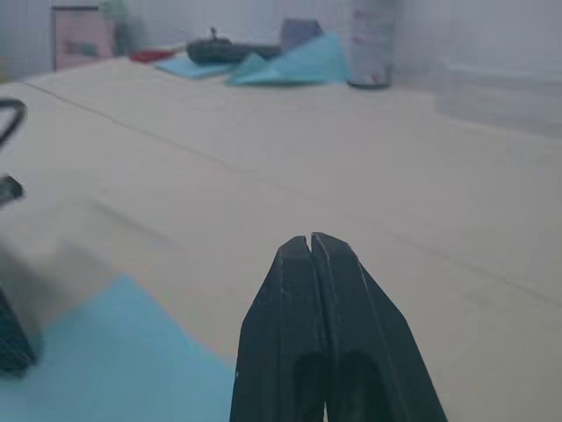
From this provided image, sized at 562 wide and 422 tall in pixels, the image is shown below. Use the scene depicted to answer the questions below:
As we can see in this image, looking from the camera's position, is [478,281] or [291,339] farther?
[478,281]

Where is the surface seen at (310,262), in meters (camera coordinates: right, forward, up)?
(0.007, 0.077, -0.012)

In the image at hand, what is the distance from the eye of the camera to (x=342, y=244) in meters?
0.082

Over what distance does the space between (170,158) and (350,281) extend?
31.3 cm

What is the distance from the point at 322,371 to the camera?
0.060 m

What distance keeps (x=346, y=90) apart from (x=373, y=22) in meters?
0.115

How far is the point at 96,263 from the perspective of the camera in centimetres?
22.6

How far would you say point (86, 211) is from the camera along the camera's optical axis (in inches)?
10.76

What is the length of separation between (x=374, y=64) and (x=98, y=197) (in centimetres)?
45.8

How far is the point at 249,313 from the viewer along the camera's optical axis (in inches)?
2.74

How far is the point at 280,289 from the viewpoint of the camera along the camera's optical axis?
70 millimetres

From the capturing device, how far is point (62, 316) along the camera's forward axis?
19.0cm

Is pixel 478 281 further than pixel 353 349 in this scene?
Yes

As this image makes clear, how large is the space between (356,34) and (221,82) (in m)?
0.225

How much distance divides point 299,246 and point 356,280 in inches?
0.71

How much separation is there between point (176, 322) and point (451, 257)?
175 mm

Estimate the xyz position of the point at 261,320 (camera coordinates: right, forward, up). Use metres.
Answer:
(-0.004, 0.066, -0.021)

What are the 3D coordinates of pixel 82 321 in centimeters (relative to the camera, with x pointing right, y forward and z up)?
(-11.0, 18.8, -6.2)

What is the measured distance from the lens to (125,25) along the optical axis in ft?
2.899

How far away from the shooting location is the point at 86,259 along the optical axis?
229 millimetres
